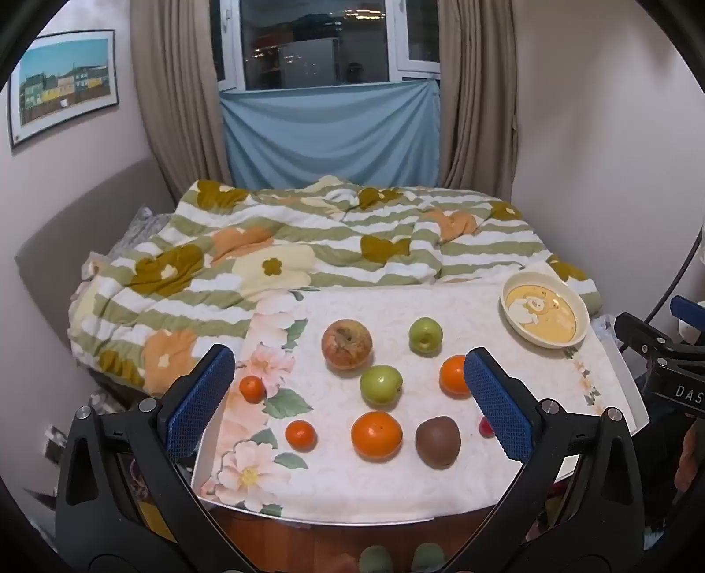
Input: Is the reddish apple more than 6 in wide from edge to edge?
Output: nope
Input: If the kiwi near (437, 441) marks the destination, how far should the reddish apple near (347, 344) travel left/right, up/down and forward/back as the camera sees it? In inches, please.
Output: right: 4.0, down: 3.6, back: 4.1
